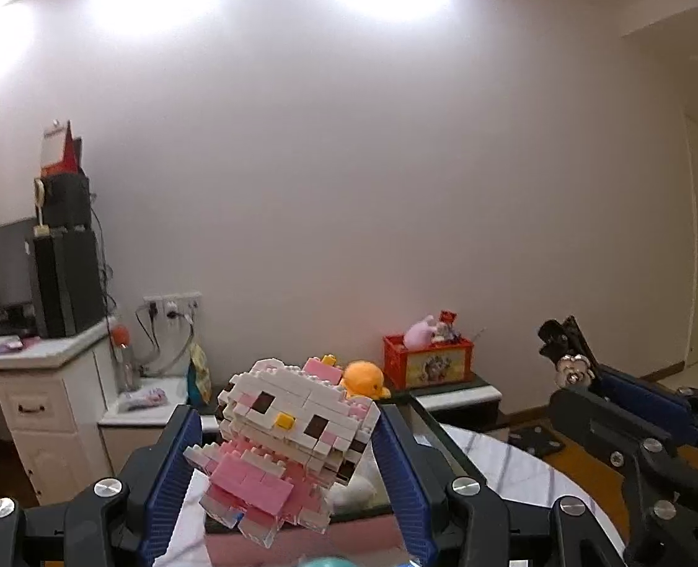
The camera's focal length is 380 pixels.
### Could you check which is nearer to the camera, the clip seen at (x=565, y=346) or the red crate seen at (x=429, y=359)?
clip

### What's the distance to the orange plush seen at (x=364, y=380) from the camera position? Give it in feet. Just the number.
4.2

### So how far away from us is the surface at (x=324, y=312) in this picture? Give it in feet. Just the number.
5.0

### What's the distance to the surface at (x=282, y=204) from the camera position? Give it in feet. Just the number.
4.8

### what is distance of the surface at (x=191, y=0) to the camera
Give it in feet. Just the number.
4.1

